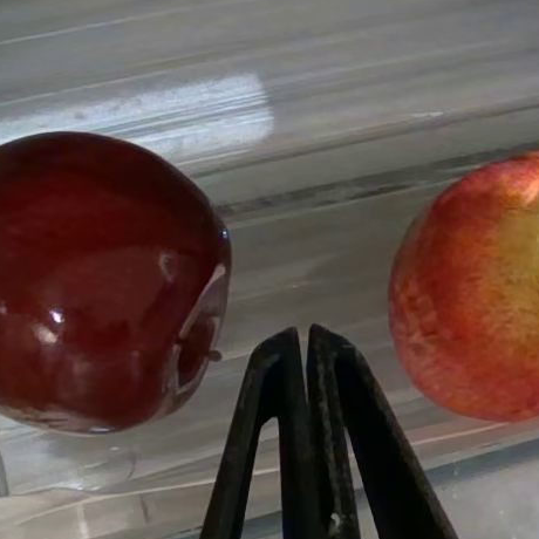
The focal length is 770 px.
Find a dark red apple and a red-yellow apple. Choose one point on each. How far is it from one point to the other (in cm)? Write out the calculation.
Dark red apple: at (61, 279), depth ≈ 17.9 cm
Red-yellow apple: at (530, 284), depth ≈ 18.9 cm
Difference in the image plane ≈ 11.4 cm
Depth difference = 18.9 - 17.9 = 1.0 cm
Straight-line distance = sqrt(difference in the image plane^2 + depth difference^2) = sqrt(11.4^2 + 1.0^2) = 11.4 cm
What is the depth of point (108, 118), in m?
0.268
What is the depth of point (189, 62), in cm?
27.4
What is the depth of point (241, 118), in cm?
27.2
